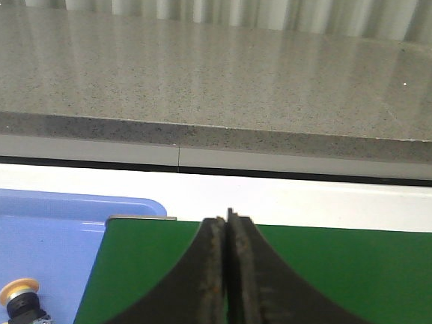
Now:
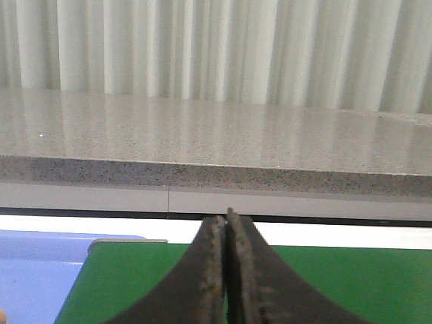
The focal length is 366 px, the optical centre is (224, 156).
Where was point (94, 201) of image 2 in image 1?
[109, 154]
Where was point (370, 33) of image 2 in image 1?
out of view
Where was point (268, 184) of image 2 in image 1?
[275, 146]
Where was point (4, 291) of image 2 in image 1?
[34, 251]
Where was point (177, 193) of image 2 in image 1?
[187, 149]
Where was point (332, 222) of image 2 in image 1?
[334, 179]
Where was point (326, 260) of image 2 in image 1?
[320, 244]
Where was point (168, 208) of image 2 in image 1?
[179, 163]
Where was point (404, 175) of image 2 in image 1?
[412, 141]
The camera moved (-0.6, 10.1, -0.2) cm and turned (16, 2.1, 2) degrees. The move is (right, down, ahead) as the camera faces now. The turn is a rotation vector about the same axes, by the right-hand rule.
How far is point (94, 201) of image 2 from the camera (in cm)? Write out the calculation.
Same point in image 1: (109, 154)
Lens distortion: small
Corrected for the turn = (109, 154) rotated by (-16, -2.1, -2) degrees = (91, 264)
Parallax in y = 264 - 201 = 63 px
Pixels from centre = 264 - 156 = 108 px
Depth = (focal length * move down - pixels from centre * move ahead) / parallax = (366 * 10.1 - 108 * (-0.2)) / 63 = (3696.6 - (-21.6)) / 63 = 3718.2 / 63 = 59.0 cm
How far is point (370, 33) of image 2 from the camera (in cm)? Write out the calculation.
Same point in image 1: out of view, so can't triangulate
Depth by eye: about 103.3 cm
